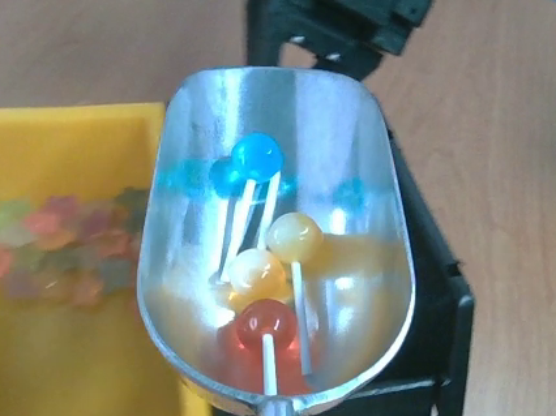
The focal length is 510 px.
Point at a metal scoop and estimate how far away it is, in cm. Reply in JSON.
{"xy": [323, 116], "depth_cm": 13.8}
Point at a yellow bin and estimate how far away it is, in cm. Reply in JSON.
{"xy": [7, 407], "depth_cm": 25.0}
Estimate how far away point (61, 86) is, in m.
0.368
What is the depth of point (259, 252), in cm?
12.5
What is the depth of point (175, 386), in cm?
26.8
